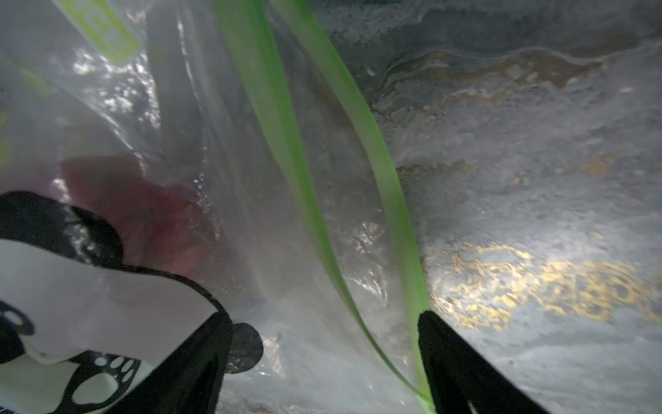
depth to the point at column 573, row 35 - 10 centimeters
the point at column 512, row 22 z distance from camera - 10 centimeters
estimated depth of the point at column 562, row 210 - 11 centimeters
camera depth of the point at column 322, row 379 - 18 centimeters
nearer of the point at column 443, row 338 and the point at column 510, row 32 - the point at column 443, row 338
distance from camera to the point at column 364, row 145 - 14 centimeters
